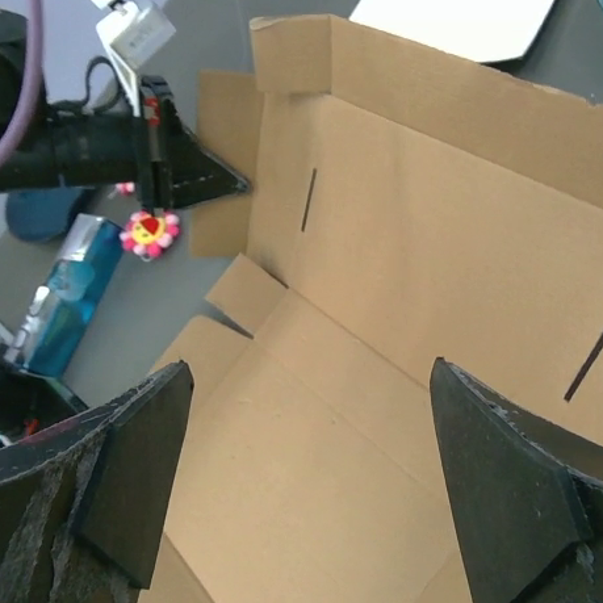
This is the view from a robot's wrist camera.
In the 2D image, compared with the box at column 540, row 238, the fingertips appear lower.
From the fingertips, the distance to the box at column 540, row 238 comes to 22 cm.
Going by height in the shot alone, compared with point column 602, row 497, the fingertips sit higher.
